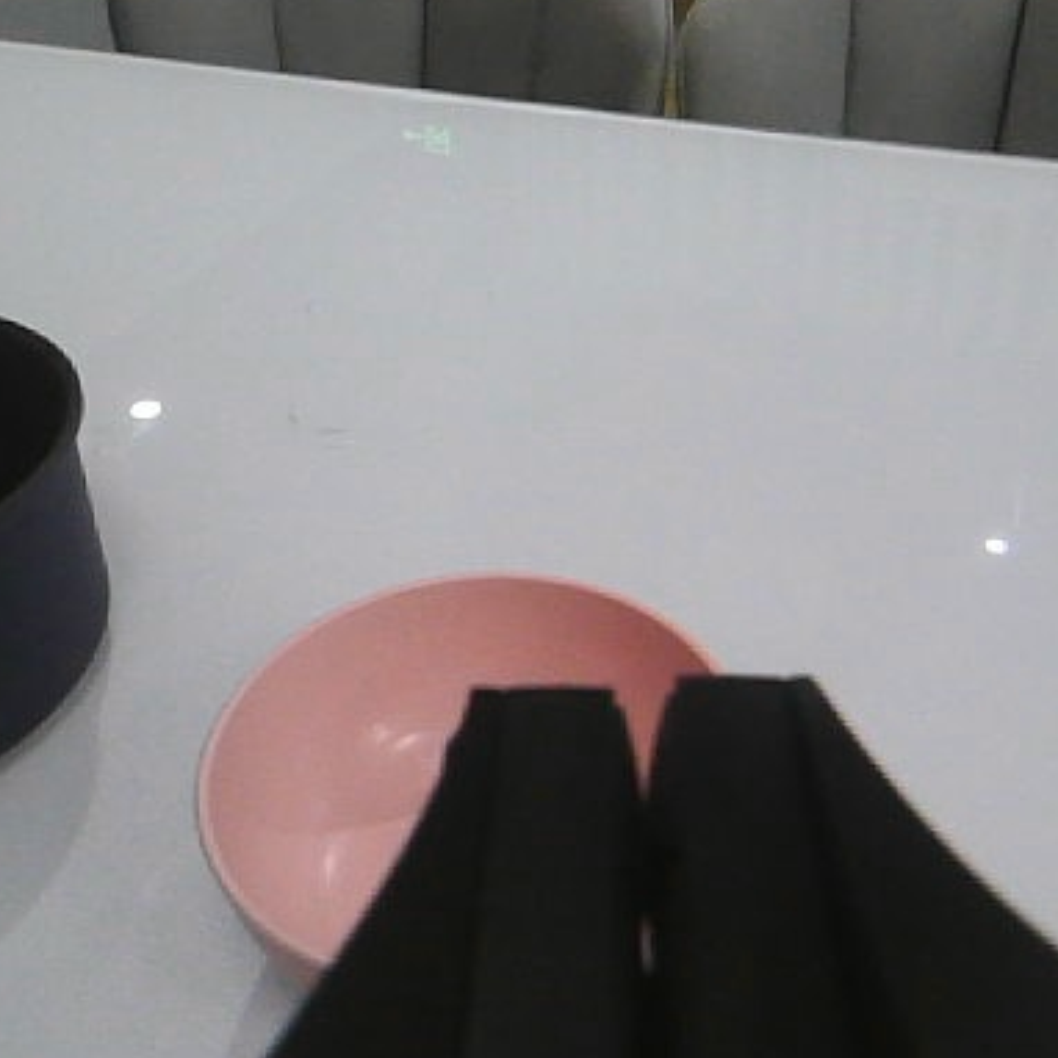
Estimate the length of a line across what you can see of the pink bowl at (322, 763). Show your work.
Physical size ~ 12.9 cm
Edge pixels: (211, 860), (629, 605)
Size in the image = sqrt((629 - 211)**2 + (860 - 605)**2) = 490 px
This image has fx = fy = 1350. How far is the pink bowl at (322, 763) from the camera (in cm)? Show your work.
Depth = focal length * physical size / size in the image = 1350 * 12.9 / 490 = 35.5 cm
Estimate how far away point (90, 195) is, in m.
0.759
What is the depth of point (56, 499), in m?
0.397
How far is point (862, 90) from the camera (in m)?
1.042
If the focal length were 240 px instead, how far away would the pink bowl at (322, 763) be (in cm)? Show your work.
Depth = focal length * physical size / size in the image = 240 * 12.9 / 490 = 6.3 cm
